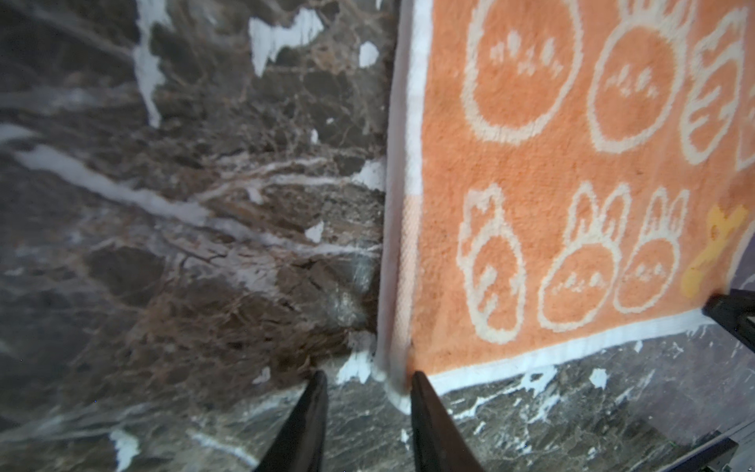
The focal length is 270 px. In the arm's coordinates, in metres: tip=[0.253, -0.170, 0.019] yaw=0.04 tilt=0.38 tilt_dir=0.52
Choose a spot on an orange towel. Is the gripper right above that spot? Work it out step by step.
Orange towel: at (570, 215)
Going straight down, the gripper lands at: (353, 362)
Error right in the image: about 0.094 m
Error up in the image: about 0.052 m
Image right, in the arm's axes = (cos(yaw), sin(yaw)) = (cos(0.04), sin(0.04)) = (0.999, 0.040)
Image up, in the arm's axes = (-sin(yaw), cos(yaw)) = (-0.040, 0.999)
Move = error right * image right + error up * image up = 0.094 * (0.999, 0.040) + 0.052 * (-0.040, 0.999) = (0.092, 0.056) m
Goal = tip + move = (0.253, -0.170) + (0.092, 0.056) = (0.345, -0.114) m
Length of the move = sqrt(0.092^2 + 0.056^2) = 0.108 m
Lined up (within 0.02 m)? 0.108 >= 0.02, so no
